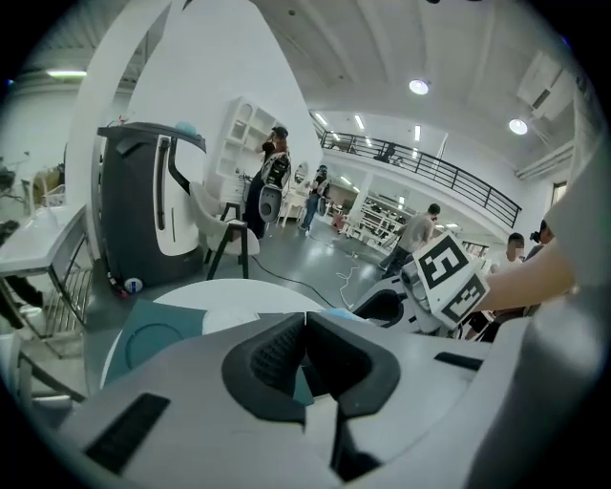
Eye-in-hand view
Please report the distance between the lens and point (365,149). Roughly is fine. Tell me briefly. Close to 522cm.
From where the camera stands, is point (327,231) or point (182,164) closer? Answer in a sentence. Point (182,164) is the nearer one.
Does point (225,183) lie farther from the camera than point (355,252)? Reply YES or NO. NO
